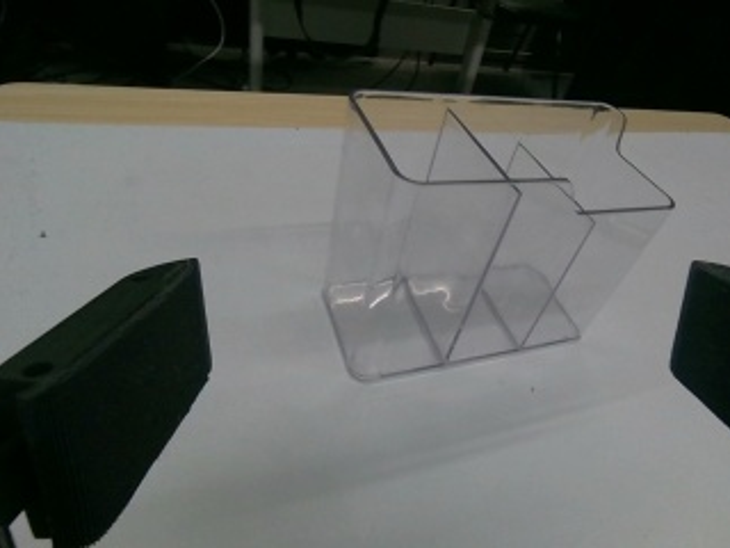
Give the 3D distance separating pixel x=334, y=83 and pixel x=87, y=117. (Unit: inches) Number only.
61.9

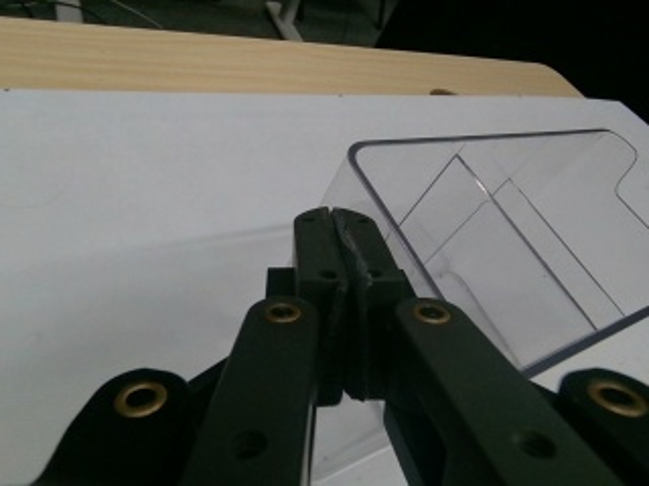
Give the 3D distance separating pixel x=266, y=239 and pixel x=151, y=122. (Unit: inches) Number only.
3.6

